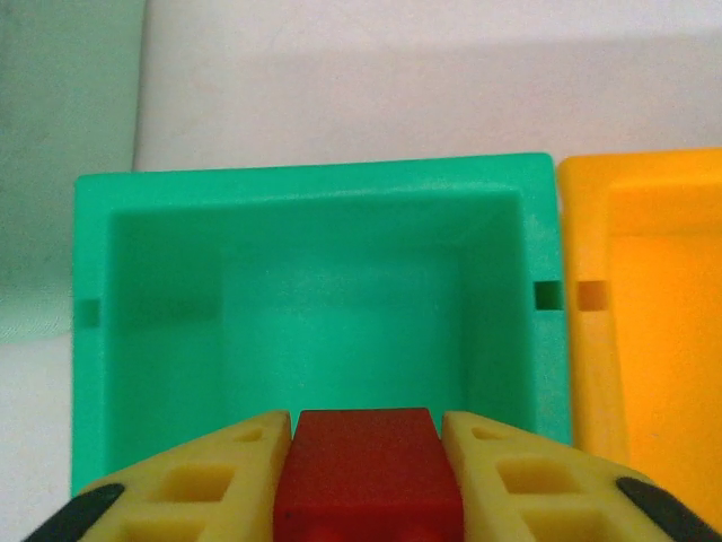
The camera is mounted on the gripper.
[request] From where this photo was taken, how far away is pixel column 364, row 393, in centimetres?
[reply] 17.8 cm
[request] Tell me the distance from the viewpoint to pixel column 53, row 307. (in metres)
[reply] 0.162 m
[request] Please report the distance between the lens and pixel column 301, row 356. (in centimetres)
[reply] 18.0 cm
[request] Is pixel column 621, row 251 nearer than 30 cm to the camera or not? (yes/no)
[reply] yes
